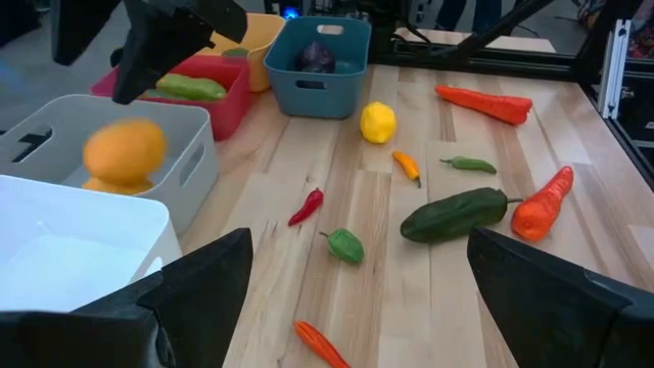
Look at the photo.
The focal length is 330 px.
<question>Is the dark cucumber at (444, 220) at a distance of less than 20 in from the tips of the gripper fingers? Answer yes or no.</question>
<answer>yes</answer>
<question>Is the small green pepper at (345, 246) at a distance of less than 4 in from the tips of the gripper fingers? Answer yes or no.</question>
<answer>no</answer>
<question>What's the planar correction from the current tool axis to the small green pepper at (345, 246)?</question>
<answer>right: 0.2 in / down: 4.3 in</answer>
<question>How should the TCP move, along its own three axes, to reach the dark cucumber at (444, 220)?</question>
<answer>right: 4.1 in / down: 3.6 in / forward: 8.1 in</answer>
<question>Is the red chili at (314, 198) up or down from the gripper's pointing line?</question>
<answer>down</answer>
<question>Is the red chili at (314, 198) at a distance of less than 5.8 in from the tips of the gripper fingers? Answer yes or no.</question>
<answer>no</answer>
